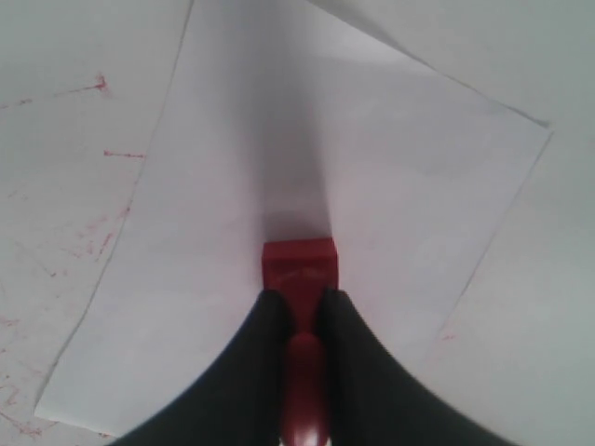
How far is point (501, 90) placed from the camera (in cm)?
12.4

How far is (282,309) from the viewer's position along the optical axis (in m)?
0.105

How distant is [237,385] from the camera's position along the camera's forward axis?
2.99 inches

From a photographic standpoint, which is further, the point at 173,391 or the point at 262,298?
the point at 173,391

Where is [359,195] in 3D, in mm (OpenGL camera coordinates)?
(18, 8, -130)

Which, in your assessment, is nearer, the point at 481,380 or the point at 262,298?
the point at 262,298

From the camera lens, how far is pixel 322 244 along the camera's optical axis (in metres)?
0.127

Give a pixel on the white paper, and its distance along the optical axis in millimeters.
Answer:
[390,147], 127 millimeters

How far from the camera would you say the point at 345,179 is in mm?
129

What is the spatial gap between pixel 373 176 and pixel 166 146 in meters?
0.058

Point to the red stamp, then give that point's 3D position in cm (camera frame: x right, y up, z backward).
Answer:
(299, 264), at (0.0, -1.1, -12.0)

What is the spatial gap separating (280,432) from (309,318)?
0.084 ft

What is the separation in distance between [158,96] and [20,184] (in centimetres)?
4.4

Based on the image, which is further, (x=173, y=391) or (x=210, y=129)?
(x=173, y=391)

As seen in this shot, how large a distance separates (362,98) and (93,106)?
0.071 m

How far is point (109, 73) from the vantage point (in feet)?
0.384

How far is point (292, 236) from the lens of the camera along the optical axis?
133 millimetres

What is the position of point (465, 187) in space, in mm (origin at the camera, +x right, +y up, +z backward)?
(48, 10, -132)

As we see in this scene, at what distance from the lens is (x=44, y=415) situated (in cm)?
14.4
